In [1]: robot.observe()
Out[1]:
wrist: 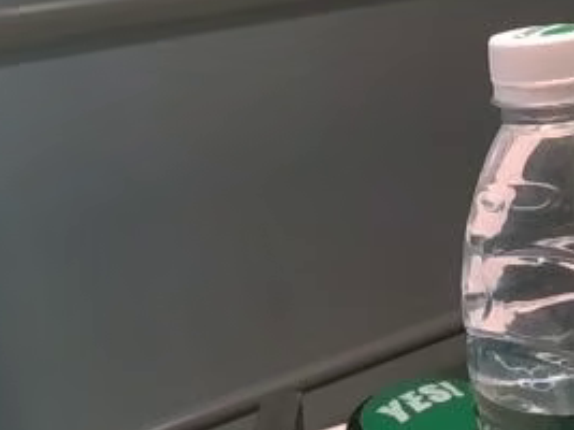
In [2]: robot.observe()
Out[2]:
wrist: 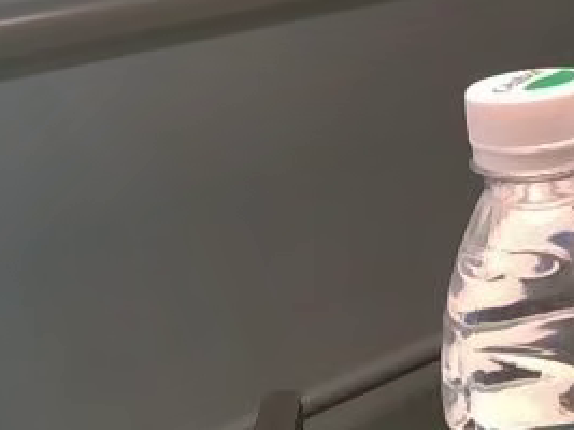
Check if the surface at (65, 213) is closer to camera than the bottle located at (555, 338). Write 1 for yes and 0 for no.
0

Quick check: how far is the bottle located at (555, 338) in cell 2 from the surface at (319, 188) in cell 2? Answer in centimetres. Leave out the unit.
73.6

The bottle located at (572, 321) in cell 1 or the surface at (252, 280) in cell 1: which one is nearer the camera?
bottle located at (572, 321) in cell 1

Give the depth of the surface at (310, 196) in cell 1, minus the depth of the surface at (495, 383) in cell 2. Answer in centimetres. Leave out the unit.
76.1

